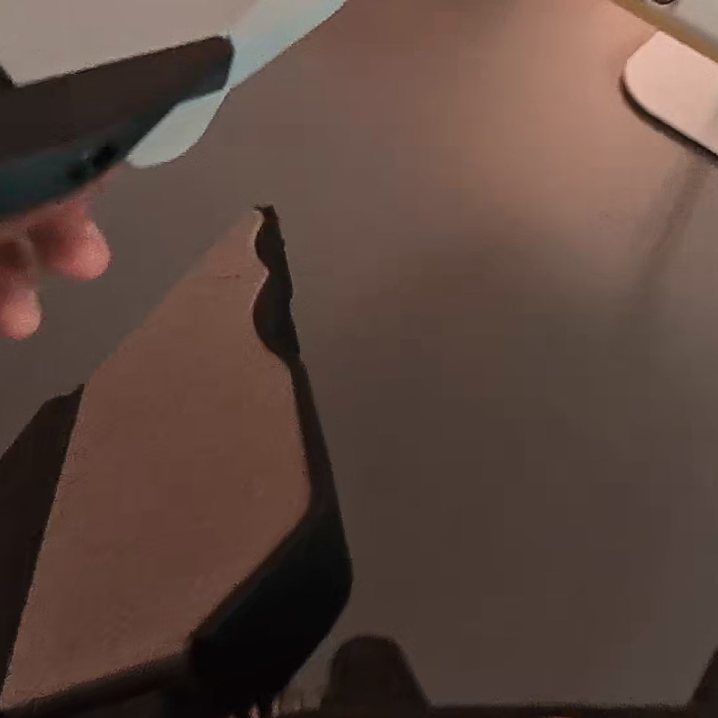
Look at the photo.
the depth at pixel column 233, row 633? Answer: about 7.1cm
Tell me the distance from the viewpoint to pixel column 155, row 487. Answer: about 8.5cm
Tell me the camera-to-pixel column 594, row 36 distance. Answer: about 34.2cm
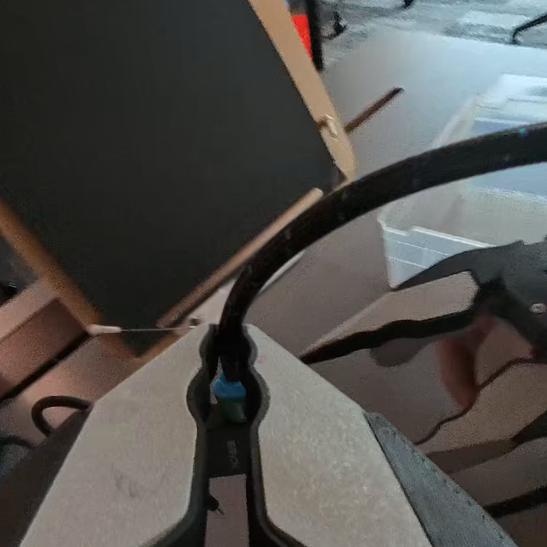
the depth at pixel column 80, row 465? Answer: about 7.3cm
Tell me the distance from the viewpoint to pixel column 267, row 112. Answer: about 47.0cm
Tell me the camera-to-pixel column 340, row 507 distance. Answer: about 6.9cm
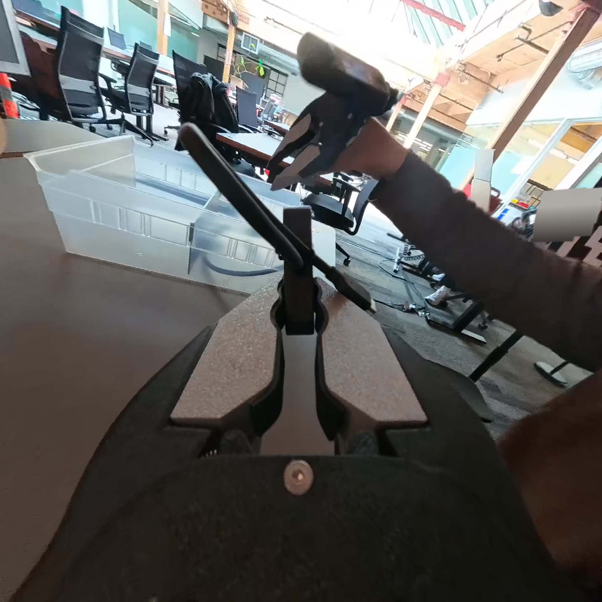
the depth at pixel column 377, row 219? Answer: about 470.5cm
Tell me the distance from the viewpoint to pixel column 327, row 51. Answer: about 24.2cm
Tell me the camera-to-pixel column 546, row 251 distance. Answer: about 33.2cm
